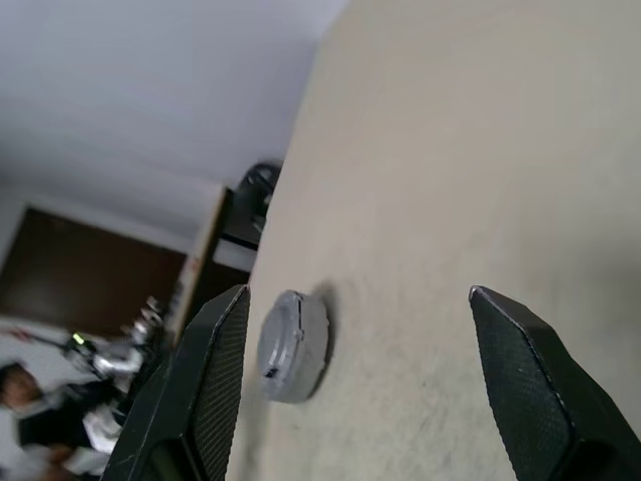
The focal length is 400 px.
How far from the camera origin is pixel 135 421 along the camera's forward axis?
64 millimetres

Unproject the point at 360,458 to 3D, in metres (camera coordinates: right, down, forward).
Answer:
(0.022, 0.120, 0.218)

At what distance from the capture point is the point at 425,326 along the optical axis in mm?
203

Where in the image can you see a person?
(34,411)

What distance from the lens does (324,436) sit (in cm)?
26.1

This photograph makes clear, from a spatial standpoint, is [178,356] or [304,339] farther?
[304,339]

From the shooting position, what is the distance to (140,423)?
63 mm

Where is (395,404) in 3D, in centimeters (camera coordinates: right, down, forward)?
(3.9, 8.5, 20.5)

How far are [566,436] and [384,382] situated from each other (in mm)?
164

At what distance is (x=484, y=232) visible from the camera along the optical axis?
0.18 metres

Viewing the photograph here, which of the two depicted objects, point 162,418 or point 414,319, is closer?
point 162,418

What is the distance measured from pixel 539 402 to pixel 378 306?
0.18m

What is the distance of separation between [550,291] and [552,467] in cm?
8.3

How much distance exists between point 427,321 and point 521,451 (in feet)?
0.41

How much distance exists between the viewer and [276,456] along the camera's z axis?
1.030 ft

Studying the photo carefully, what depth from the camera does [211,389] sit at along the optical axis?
0.07 metres

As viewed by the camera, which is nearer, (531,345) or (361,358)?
(531,345)

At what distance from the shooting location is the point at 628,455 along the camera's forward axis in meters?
0.06
